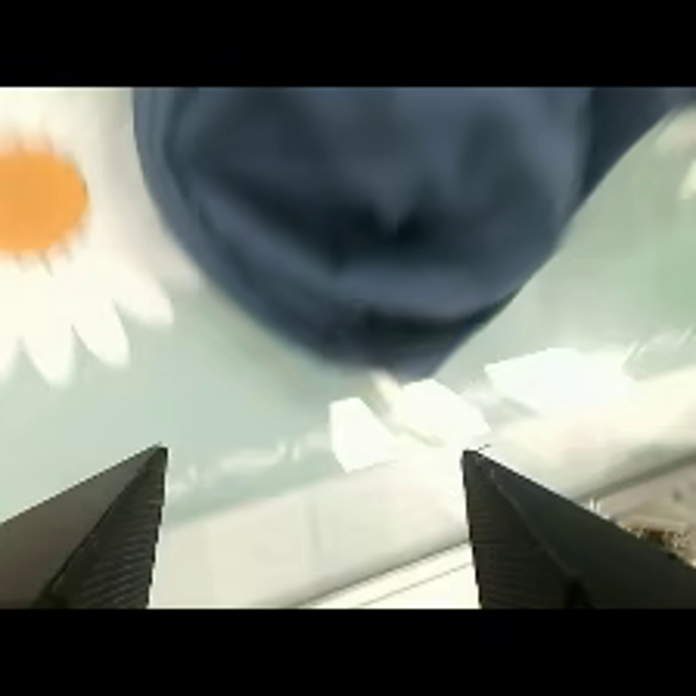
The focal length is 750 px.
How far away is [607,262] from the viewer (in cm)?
32.2

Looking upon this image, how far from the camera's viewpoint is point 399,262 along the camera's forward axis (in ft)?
0.915

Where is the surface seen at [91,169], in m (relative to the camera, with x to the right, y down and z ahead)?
(-0.071, -0.058, 0.226)

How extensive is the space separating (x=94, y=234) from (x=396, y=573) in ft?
0.638

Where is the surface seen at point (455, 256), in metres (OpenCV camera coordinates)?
(0.051, -0.040, 0.289)

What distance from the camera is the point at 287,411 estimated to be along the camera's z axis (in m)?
0.279

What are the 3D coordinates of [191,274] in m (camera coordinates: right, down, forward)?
(-0.044, -0.028, 0.248)

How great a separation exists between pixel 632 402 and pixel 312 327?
177 mm

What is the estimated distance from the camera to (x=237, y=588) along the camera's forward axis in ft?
0.973

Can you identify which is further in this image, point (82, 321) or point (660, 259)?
point (660, 259)

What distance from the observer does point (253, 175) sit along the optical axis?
24.7 cm

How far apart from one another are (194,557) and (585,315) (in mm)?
194

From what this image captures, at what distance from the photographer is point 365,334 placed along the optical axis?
28.2 cm

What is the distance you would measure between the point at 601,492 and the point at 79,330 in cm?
26.4

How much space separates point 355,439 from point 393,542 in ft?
0.187

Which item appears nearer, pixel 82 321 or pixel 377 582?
pixel 82 321

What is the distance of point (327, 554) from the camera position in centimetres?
31.0

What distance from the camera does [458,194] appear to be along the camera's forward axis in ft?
0.925

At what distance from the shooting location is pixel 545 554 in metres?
0.088

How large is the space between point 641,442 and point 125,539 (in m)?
0.325
